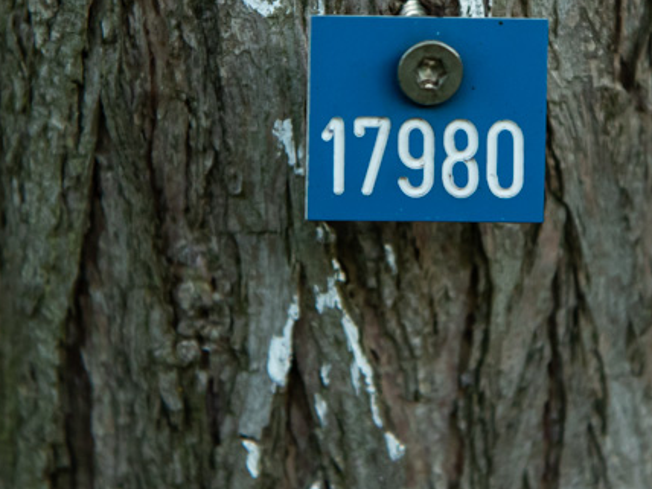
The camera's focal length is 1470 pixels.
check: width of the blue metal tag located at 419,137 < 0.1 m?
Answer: Yes
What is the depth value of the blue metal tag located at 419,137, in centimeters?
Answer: 34 cm, roughly.
